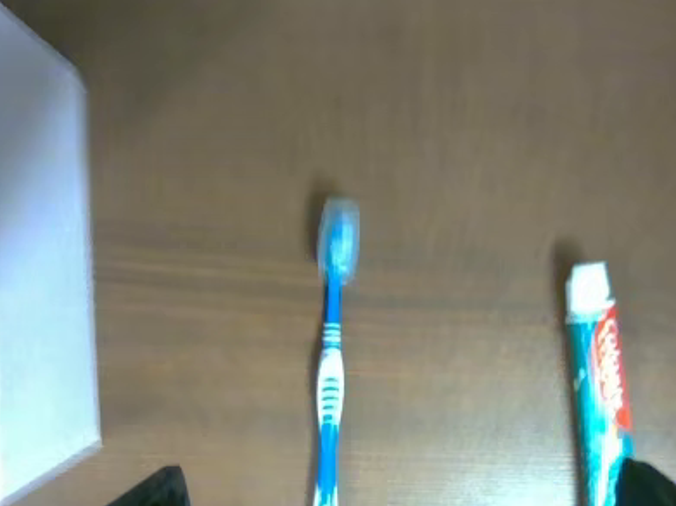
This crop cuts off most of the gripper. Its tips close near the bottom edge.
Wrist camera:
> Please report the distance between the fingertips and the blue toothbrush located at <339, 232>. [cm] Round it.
21
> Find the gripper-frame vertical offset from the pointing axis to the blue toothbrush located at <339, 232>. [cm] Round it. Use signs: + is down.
2
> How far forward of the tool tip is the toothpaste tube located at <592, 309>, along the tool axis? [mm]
188
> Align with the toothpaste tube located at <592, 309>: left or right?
right
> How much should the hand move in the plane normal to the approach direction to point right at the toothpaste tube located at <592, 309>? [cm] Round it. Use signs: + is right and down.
[11, 6]
